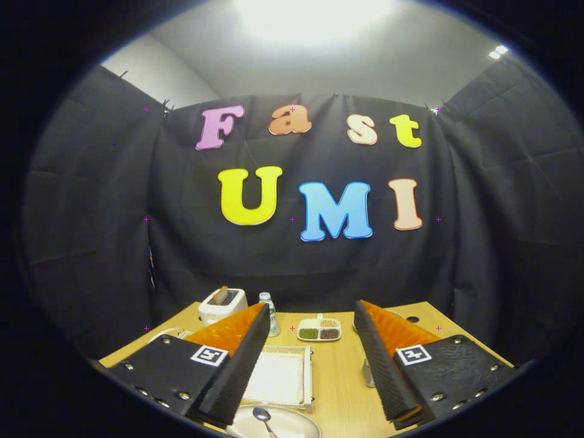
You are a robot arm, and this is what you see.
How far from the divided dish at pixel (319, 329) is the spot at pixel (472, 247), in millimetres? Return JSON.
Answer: {"estimate_mm": 873}
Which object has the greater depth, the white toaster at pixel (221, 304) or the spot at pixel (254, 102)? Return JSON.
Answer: {"estimate": "spot at pixel (254, 102)"}
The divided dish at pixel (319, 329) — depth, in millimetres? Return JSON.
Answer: {"estimate_mm": 585}
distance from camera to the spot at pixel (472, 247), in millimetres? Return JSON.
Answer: {"estimate_mm": 684}
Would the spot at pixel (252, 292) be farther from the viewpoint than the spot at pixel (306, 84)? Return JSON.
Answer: {"estimate": false}
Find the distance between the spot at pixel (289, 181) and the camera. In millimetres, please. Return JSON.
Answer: {"estimate_mm": 925}
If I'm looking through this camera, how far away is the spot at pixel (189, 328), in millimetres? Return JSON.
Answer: {"estimate_mm": 563}
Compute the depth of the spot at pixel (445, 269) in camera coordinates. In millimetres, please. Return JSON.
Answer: {"estimate_mm": 803}
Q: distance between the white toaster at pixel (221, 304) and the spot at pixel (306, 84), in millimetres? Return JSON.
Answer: {"estimate_mm": 1488}
